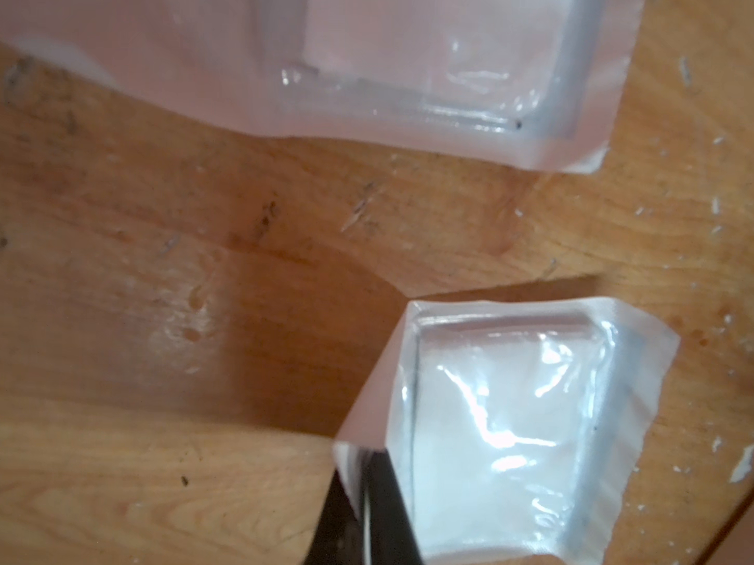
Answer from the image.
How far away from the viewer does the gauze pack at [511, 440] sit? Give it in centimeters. 10.9 centimeters
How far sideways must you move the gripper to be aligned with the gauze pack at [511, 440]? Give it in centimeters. right 4.5 centimeters
